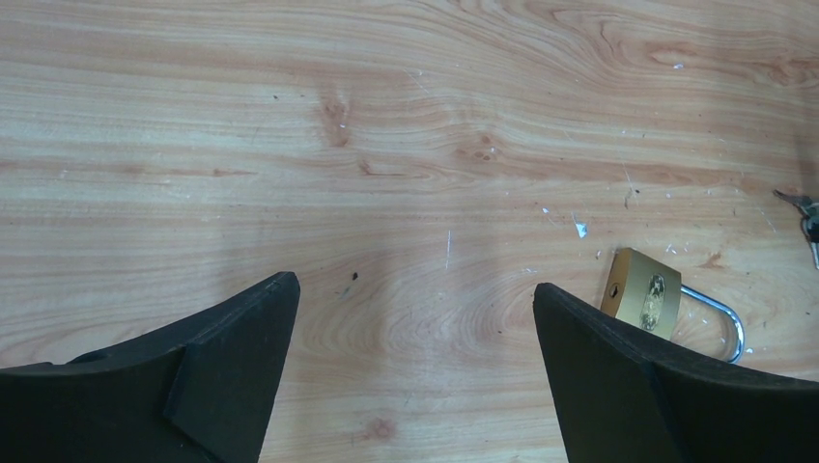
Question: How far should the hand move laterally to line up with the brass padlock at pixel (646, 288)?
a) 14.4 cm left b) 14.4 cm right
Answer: b

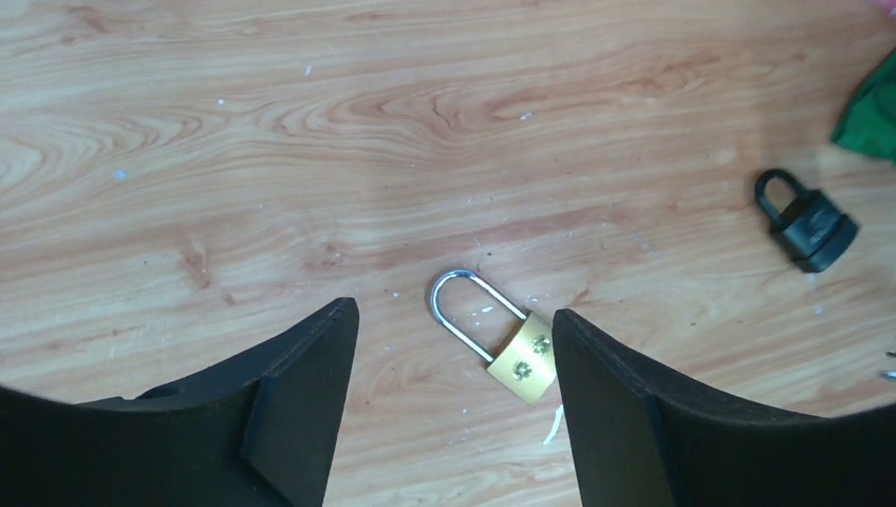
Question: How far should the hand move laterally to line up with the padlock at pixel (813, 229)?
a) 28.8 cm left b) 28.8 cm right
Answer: b

